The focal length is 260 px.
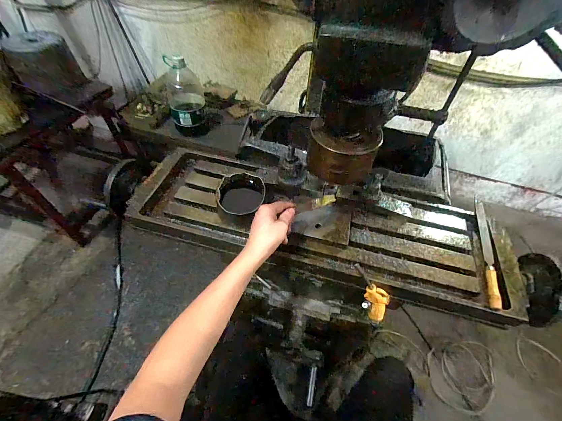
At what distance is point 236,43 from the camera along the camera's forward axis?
161.4 cm

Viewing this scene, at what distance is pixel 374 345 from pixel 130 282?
1211 millimetres

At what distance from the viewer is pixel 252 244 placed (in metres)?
0.420

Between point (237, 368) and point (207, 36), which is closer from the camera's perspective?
point (237, 368)

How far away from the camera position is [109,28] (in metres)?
1.714

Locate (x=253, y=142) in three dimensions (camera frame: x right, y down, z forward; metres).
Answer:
(-0.073, -0.182, 0.710)

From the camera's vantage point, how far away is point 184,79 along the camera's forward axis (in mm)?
1282

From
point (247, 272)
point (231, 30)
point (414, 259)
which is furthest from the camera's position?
point (231, 30)

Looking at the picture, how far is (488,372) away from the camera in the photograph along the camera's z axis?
3.936 ft

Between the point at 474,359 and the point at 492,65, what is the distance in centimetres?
138.4

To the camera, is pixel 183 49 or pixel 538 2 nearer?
pixel 538 2

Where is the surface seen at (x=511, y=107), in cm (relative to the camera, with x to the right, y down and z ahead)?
(120.7, -54.1, 138.4)

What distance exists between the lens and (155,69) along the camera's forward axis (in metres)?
1.941

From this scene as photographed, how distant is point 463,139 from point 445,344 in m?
1.169

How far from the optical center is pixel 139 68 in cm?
191.8

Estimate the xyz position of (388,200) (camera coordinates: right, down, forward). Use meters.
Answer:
(0.229, -0.022, 0.564)

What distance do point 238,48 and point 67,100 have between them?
970mm

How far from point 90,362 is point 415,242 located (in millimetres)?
1306

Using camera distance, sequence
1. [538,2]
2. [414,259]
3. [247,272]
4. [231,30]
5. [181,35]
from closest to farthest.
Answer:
[538,2] < [247,272] < [414,259] < [231,30] < [181,35]

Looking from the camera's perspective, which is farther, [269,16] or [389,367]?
[269,16]

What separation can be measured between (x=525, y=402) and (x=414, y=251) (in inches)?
51.52

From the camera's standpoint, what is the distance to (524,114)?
1.391 m

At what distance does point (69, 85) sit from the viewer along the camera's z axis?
126.2 cm
